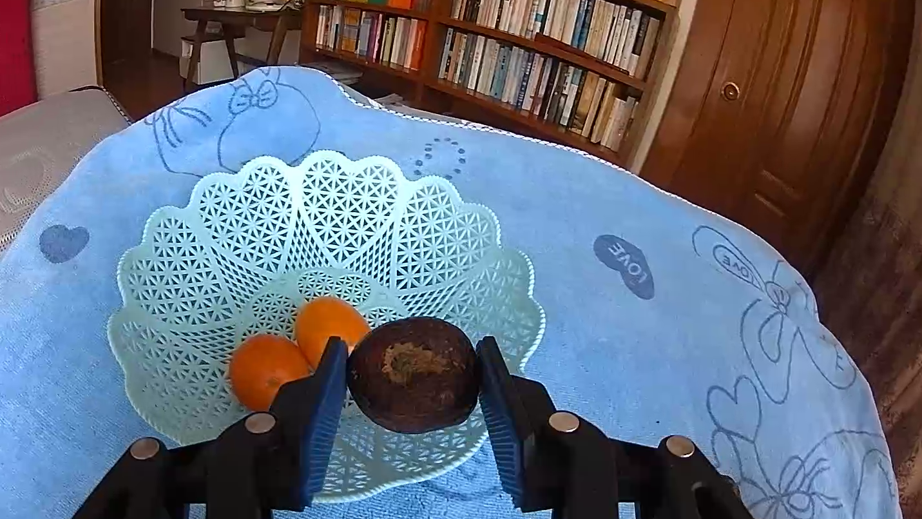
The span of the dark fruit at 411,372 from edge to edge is 35mm.
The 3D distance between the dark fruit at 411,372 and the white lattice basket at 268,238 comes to 183mm.
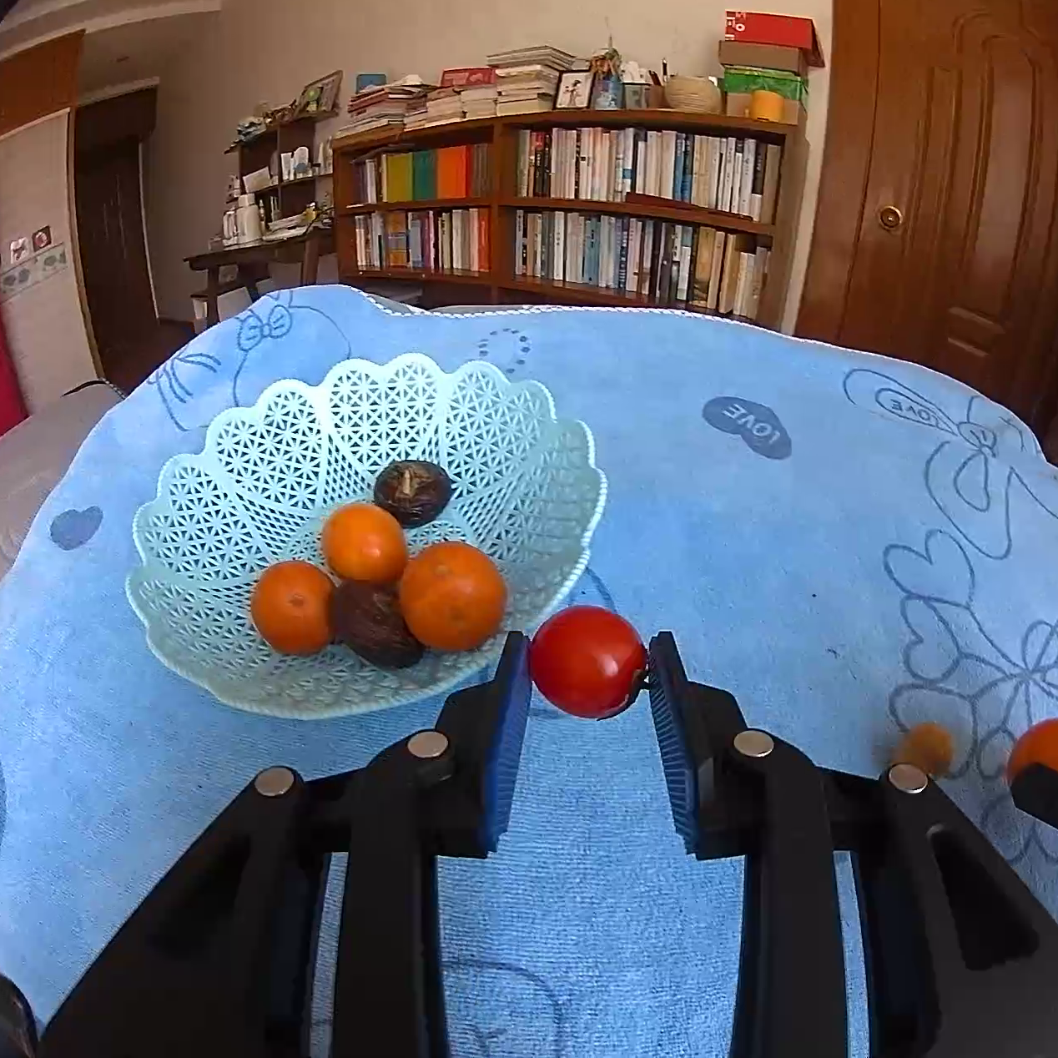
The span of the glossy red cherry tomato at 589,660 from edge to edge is 27mm.
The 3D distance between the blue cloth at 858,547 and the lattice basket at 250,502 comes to 336mm.
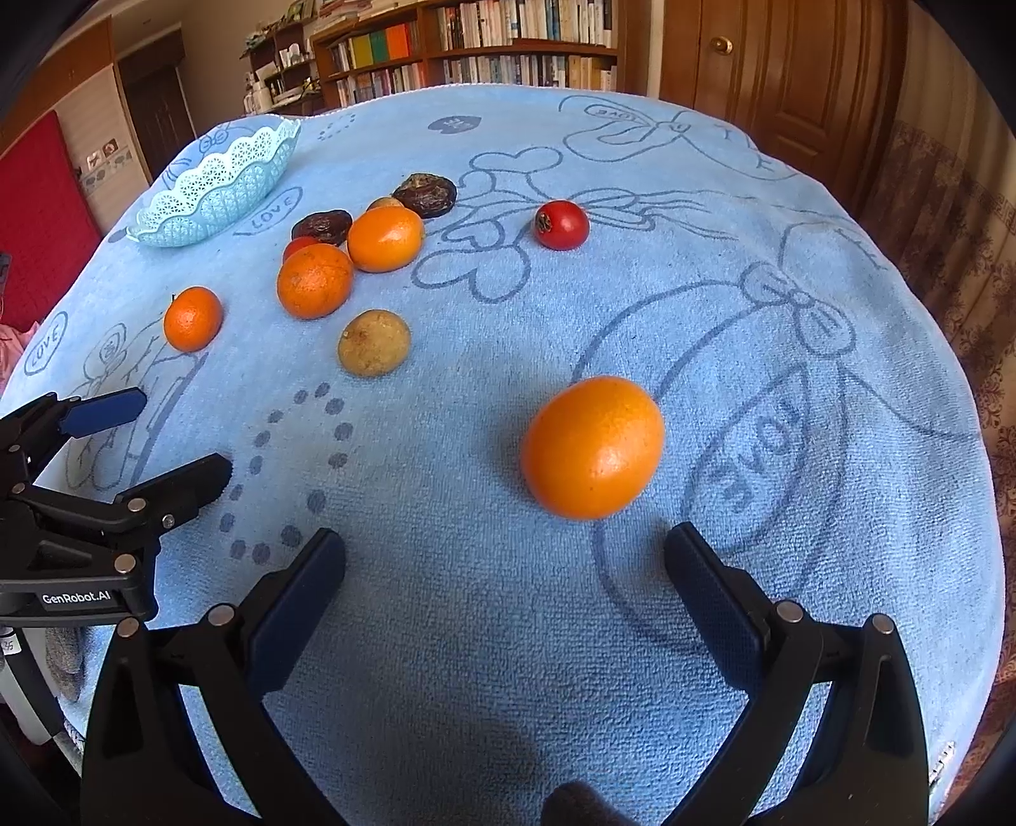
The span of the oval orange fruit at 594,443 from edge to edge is 42mm.
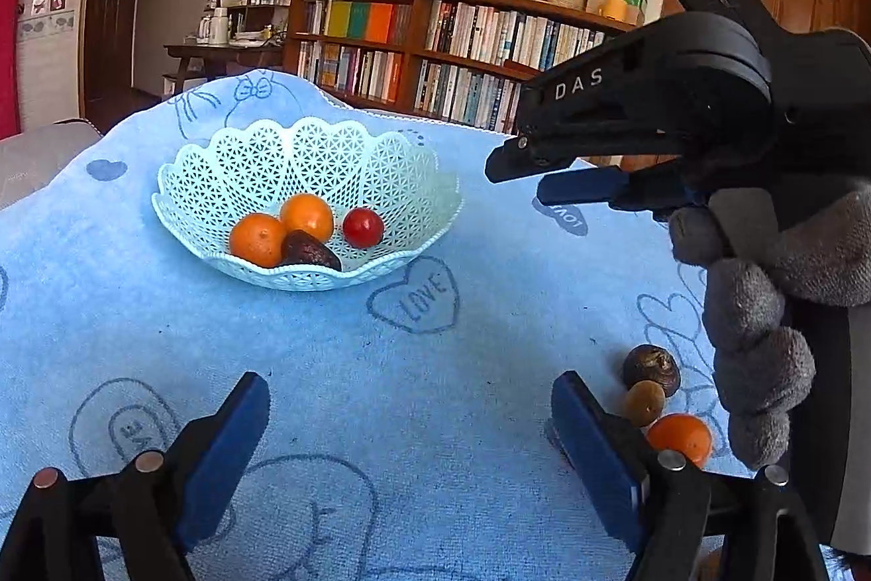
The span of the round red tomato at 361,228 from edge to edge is 30mm.
